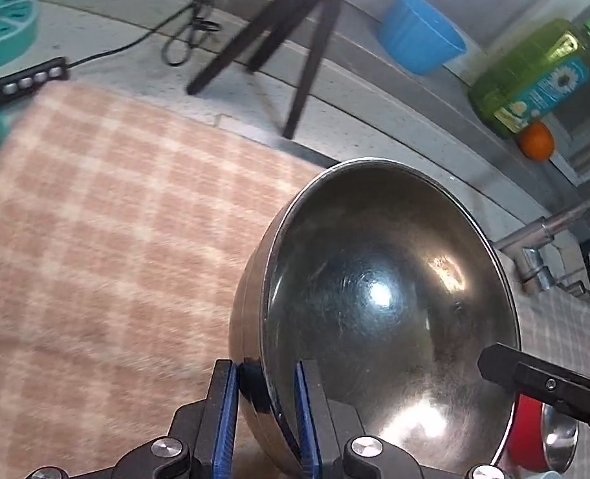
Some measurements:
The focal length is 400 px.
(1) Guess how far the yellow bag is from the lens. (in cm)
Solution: I'd need a view that shows the yellow bag, and this one doesn't.
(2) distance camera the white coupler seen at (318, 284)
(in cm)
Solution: No white coupler in view, so I can't say.
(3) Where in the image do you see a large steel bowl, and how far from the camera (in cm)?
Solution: (378, 304), 17.7 centimeters
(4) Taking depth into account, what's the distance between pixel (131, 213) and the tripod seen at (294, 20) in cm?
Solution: 22.6 centimeters
